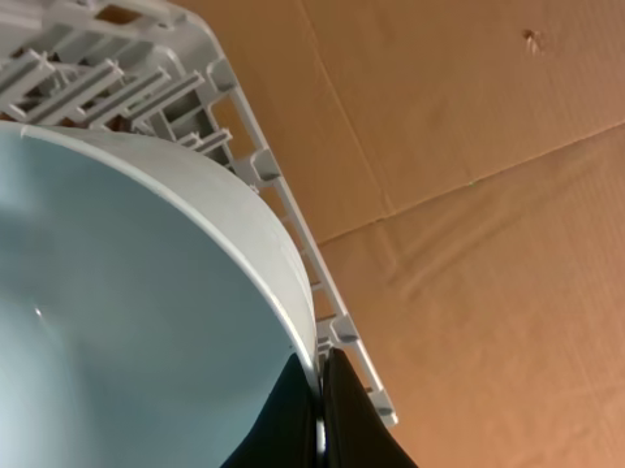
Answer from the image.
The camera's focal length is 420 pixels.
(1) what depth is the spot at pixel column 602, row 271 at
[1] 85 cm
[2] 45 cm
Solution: 2
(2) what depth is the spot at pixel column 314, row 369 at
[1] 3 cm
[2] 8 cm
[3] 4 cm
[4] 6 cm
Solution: 2
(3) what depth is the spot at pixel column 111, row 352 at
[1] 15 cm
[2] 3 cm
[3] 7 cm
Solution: 1
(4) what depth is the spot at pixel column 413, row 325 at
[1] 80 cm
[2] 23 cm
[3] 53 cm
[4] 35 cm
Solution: 3
